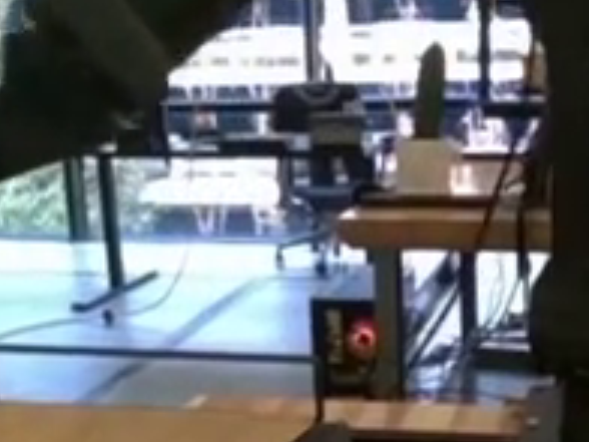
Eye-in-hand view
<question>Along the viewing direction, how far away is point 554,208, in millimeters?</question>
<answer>697</answer>
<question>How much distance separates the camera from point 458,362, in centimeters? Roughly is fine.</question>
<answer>282</answer>
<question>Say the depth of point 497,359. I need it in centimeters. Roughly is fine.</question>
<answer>288</answer>
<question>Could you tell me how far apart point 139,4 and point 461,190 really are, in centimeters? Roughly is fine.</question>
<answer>182</answer>
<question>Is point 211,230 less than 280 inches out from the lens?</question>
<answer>Yes.</answer>
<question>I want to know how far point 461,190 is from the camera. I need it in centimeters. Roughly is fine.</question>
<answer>218</answer>
